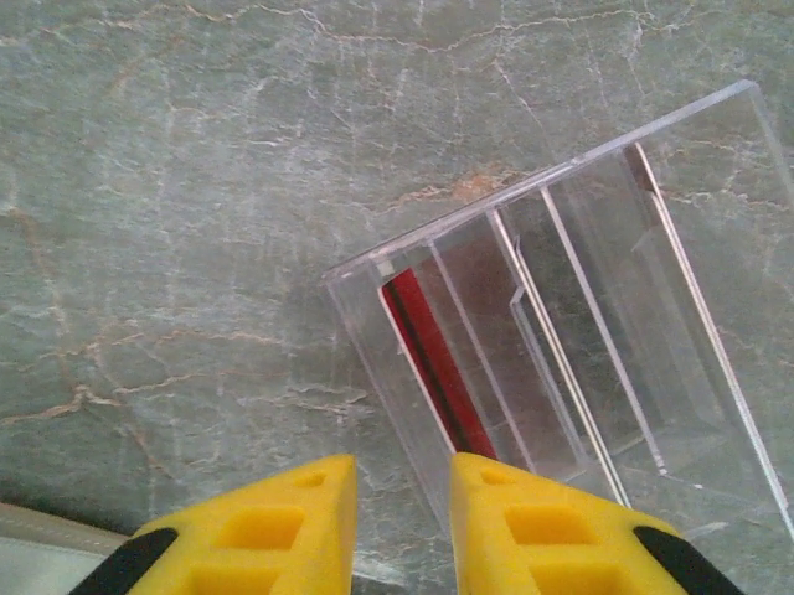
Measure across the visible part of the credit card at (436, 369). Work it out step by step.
True size ≈ 1.3 cm
Edges: (421, 377), (454, 362)
Apparent size = √((454 − 421)² + (377 − 362)²) = 36 px
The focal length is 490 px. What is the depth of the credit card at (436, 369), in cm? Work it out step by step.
Depth = focal length × true size ÷ apparent size = 490 × 1.3 ÷ 36 = 17.7 cm
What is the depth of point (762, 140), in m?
0.18
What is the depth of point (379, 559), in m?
0.17
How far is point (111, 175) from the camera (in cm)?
16.1
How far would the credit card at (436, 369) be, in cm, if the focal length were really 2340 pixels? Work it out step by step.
Depth = focal length × true size ÷ apparent size = 2340 × 1.3 ÷ 36 = 84.5 cm
